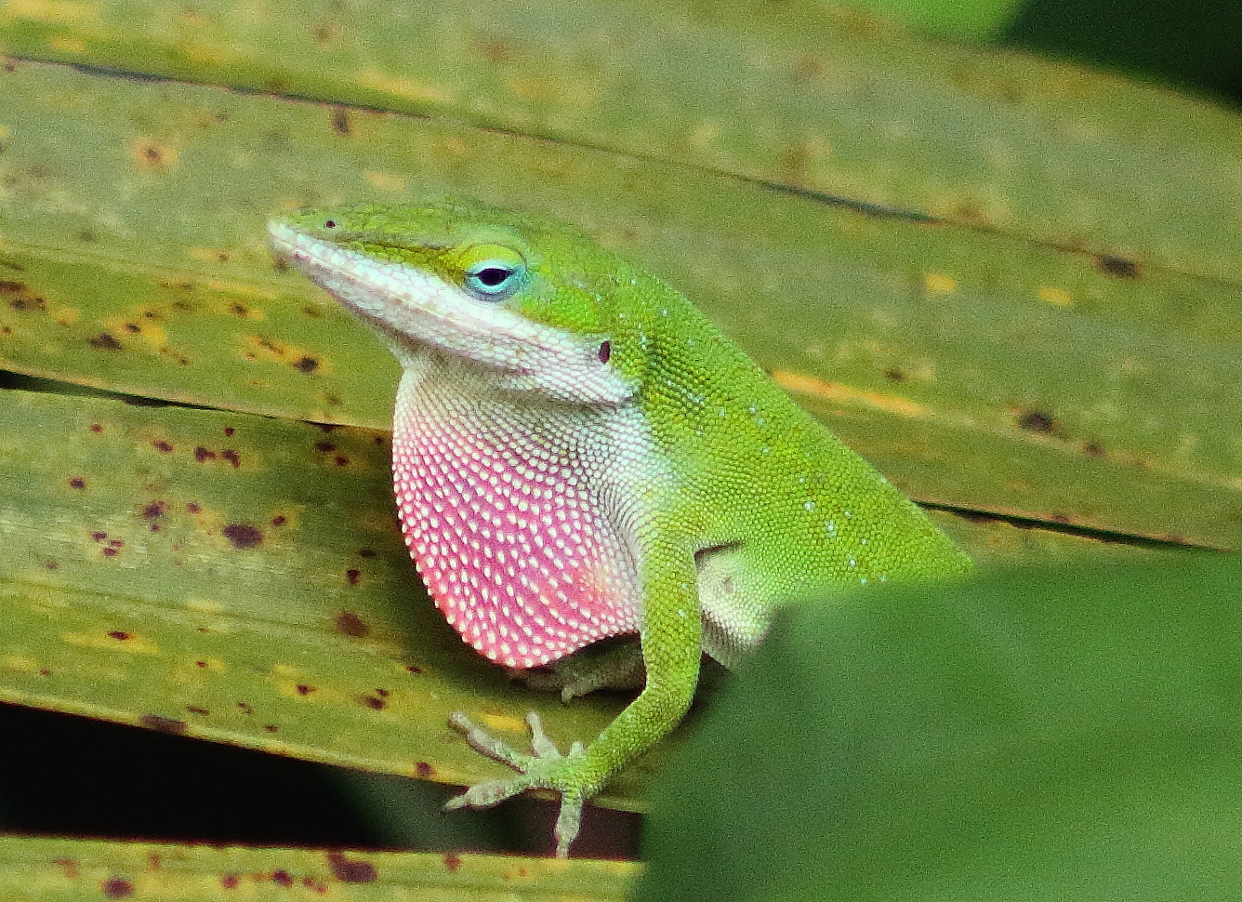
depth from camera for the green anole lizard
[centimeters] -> 9.4
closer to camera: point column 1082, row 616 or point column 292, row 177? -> point column 1082, row 616
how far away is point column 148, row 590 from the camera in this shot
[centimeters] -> 8.5
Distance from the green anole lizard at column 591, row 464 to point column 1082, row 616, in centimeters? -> 4.3
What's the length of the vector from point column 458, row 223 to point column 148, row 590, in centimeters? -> 2.2
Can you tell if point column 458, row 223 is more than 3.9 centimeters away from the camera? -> yep
